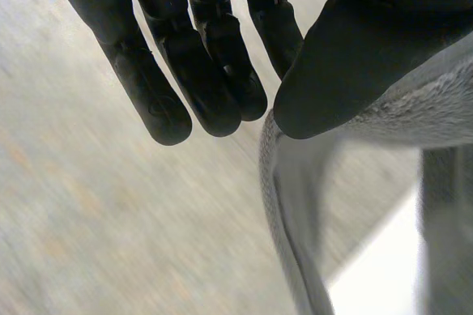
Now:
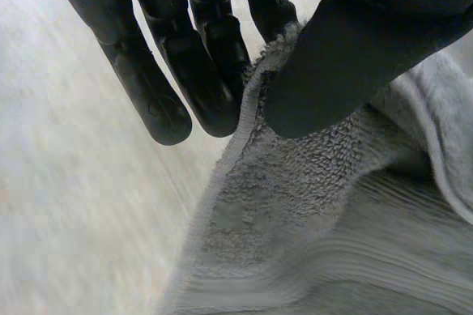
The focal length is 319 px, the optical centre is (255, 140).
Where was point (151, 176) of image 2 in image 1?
[225, 150]
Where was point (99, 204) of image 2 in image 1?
[190, 181]
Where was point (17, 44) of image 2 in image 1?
[93, 60]
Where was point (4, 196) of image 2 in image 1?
[119, 187]
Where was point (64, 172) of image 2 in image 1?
[157, 159]
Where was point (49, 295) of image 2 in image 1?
[172, 256]
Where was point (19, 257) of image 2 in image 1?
[143, 231]
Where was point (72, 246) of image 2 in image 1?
[179, 217]
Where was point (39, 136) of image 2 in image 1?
[130, 134]
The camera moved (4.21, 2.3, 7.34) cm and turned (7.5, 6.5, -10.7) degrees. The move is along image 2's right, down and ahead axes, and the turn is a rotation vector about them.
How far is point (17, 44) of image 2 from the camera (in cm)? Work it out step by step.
Match in image 1: (93, 60)
Lens distortion: small
Without the rotation = (93, 60) rotated by (-7.5, -6.5, 10.7) degrees = (66, 67)
Disparity in x = 66 - 17 = 49 px
Pixels from centre = 66 - 255 = -189 px
Depth = (focal length × move right - pixels from centre × move ahead) / disparity = (319 × 4.21 - (-189) × 7.34) / 49 = (1342.99 - (-1387.26)) / 49 = 2730.25 / 49 = 55.7 cm
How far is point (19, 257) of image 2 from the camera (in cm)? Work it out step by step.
Match in image 1: (143, 231)
Lens distortion: small
Without the rotation = (143, 231) rotated by (-7.5, -6.5, 10.7) degrees = (74, 255)
Disparity in x = 74 - 19 = 55 px
Pixels from centre = 74 - 255 = -181 px
Depth = (focal length × move right - pixels from centre × move ahead) / disparity = (319 × 4.21 - (-181) × 7.34) / 55 = (1342.99 - (-1328.54)) / 55 = 2671.53 / 55 = 48.6 cm
